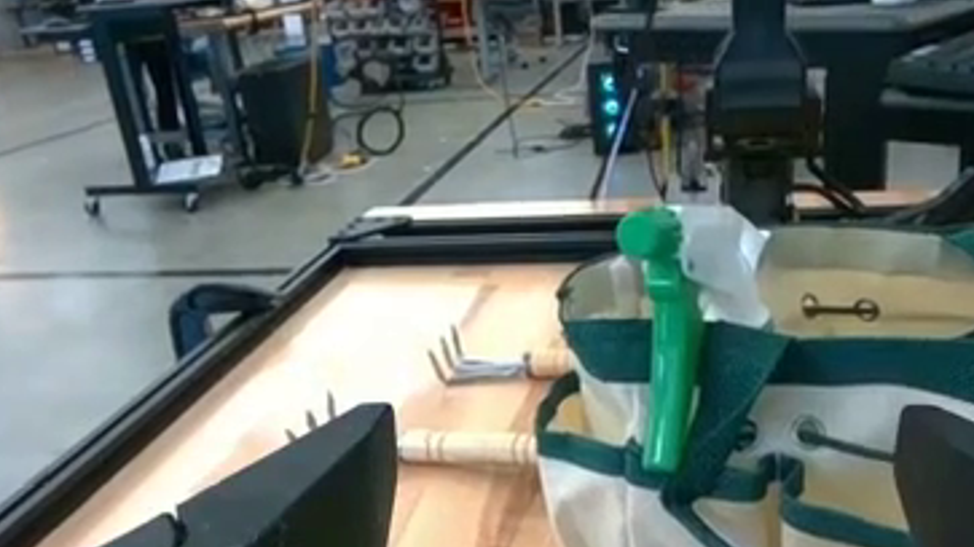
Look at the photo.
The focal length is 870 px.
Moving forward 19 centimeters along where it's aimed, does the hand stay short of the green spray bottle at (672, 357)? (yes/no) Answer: no
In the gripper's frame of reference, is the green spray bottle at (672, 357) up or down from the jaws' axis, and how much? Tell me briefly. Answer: Shift 5.1 centimeters down.
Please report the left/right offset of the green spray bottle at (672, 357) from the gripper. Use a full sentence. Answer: Compared with the fingertips, the green spray bottle at (672, 357) sits off to the side by 1.9 centimeters to the right.
